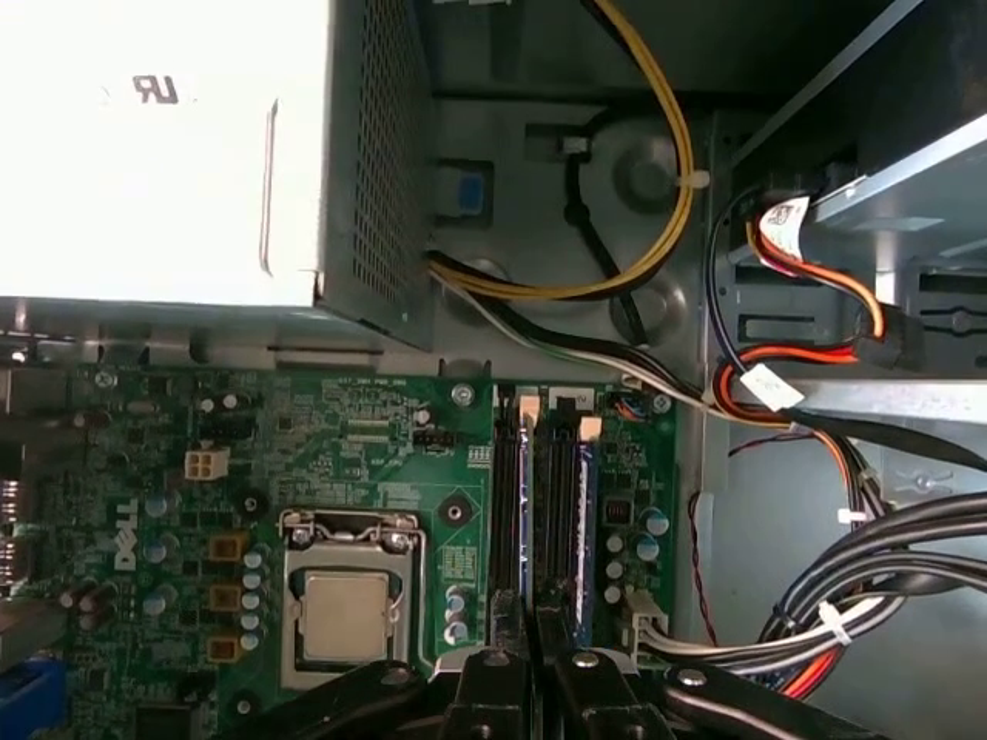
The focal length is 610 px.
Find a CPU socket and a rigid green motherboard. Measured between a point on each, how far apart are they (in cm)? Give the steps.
CPU socket: at (350, 561), depth ~ 21.8 cm
Rigid green motherboard: at (255, 535), depth ~ 22.2 cm
Offset in the image plane ~ 3.7 cm
Depth offset = 22.2 - 21.8 = 0.4 cm
Distance = sqrt(offset in the image plane**2 + depth offset**2) = sqrt(3.7**2 + 0.4**2) = 3.7 cm
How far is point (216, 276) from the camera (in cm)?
8.2
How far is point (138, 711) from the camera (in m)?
0.22
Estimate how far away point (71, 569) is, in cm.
22.3
